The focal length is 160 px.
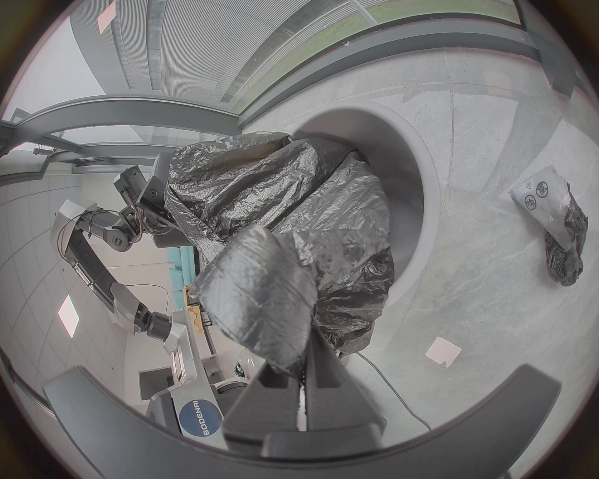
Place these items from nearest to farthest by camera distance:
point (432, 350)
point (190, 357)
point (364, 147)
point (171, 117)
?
1. point (364, 147)
2. point (432, 350)
3. point (190, 357)
4. point (171, 117)

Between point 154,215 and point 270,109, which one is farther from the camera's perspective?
point 270,109

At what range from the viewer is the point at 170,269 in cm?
323.2

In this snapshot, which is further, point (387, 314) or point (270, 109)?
point (270, 109)

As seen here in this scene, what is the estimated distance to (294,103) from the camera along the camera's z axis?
530mm

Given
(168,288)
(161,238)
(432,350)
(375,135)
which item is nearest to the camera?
(375,135)

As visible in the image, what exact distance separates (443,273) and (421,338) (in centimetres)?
14.6

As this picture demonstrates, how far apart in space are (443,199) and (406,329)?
0.276 metres

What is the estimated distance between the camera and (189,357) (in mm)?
291

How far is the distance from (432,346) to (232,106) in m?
1.344

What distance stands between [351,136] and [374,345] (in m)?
0.443

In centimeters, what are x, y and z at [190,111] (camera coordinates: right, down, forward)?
(-66.8, -78.9, 70.5)

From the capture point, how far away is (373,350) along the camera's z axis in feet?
1.125

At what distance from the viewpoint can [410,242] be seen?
0.279 meters

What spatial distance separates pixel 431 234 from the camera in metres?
0.083

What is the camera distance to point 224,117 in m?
0.846

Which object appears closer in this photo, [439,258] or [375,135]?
[375,135]

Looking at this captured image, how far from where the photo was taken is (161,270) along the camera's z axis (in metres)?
3.242

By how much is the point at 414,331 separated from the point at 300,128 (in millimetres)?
420

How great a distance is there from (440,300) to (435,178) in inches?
11.39

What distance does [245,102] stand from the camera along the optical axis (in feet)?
2.387

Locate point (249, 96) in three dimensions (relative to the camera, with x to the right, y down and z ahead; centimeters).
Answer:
(-26.6, -76.2, 66.0)

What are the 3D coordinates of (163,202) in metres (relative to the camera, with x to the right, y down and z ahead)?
(-0.202, -0.056, 0.193)
